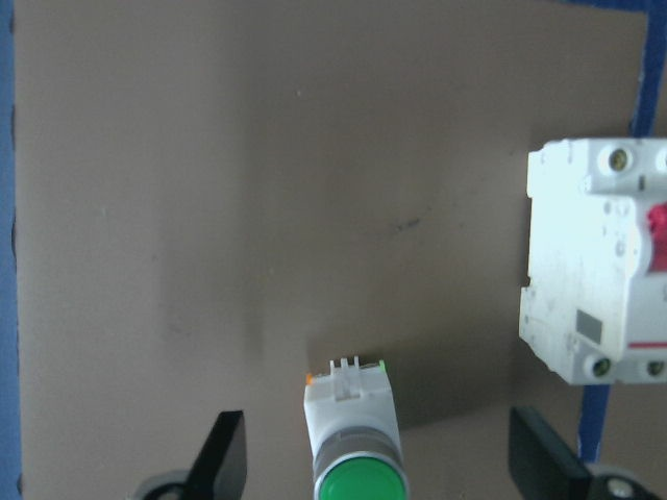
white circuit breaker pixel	<599, 266>
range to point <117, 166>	181 mm.
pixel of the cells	No cells in this image.
